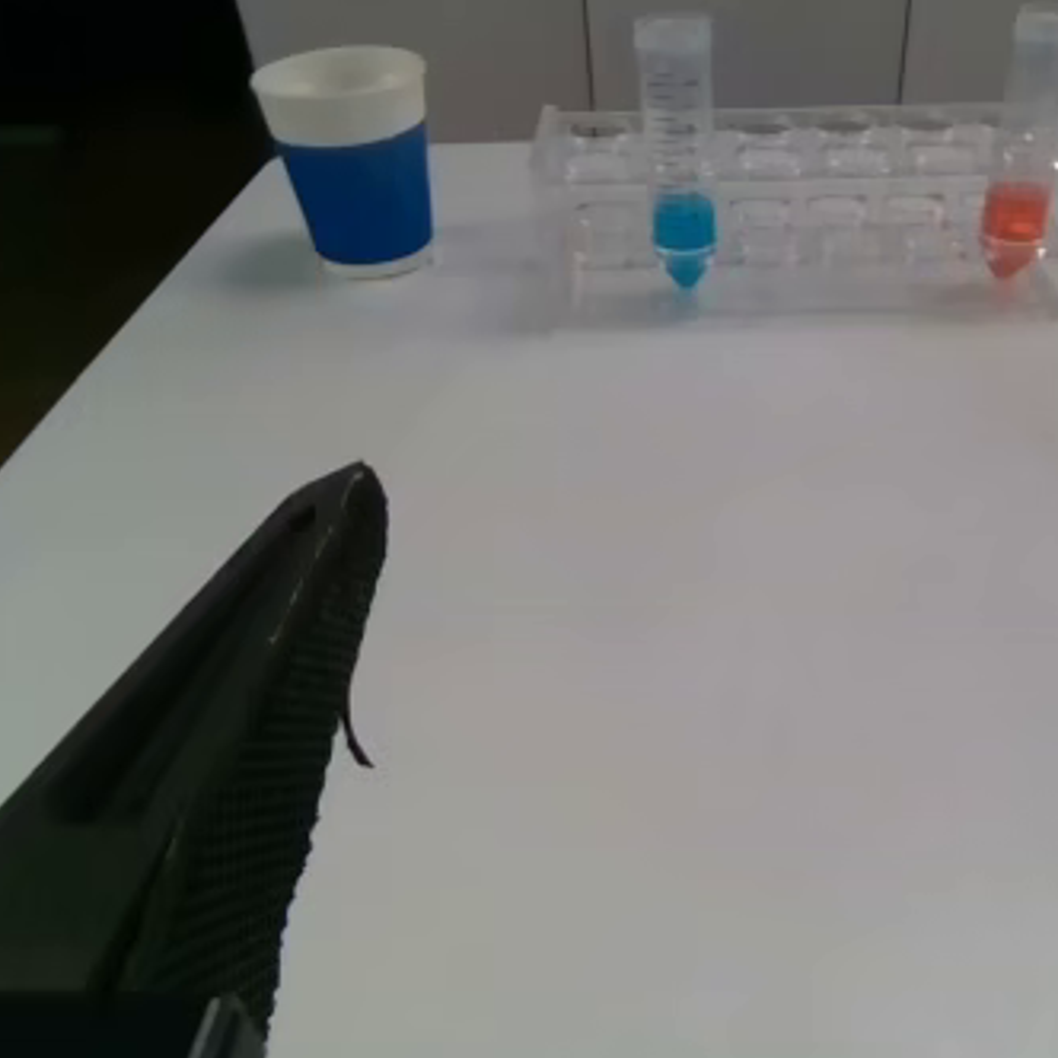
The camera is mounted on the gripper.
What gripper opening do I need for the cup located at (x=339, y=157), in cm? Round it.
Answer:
6 cm
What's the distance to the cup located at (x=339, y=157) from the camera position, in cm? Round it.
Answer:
46 cm
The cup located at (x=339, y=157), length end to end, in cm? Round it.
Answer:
11 cm
